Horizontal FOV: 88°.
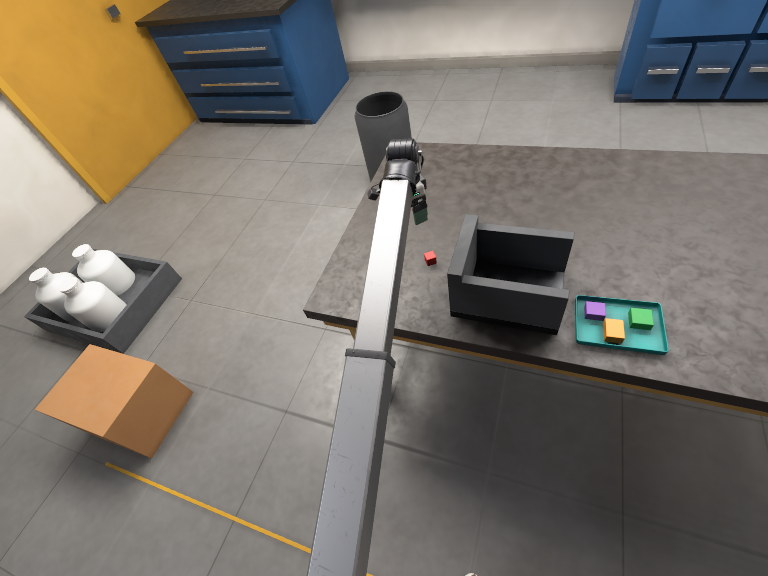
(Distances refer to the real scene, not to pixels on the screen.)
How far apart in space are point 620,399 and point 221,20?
12.672 feet

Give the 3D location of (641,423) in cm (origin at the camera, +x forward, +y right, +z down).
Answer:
(167.9, 109.1, 57.4)

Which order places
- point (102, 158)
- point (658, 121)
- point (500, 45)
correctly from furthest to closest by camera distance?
1. point (500, 45)
2. point (102, 158)
3. point (658, 121)

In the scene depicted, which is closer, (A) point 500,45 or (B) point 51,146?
(B) point 51,146

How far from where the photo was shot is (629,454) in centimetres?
161.6

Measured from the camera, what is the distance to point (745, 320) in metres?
1.067

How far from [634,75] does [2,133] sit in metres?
4.657

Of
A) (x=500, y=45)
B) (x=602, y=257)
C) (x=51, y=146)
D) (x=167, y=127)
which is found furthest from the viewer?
(x=167, y=127)

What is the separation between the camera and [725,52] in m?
2.609

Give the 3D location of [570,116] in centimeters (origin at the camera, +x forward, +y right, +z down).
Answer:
(310.5, 146.1, -134.3)

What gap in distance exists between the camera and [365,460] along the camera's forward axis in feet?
2.292

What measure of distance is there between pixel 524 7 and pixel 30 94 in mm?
3935

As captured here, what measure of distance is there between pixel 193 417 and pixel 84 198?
2.559 m

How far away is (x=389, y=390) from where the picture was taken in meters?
0.802

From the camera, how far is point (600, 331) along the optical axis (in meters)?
1.117

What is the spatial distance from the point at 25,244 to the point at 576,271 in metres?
3.874

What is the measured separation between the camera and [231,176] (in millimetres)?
3434

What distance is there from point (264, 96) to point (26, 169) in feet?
6.372

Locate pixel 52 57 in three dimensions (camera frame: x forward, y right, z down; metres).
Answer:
(2.973, -2.486, -1.729)

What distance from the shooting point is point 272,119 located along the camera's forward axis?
12.621 feet

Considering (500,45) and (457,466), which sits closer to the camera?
(457,466)

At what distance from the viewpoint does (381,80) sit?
13.294ft

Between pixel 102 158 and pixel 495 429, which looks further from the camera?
pixel 102 158
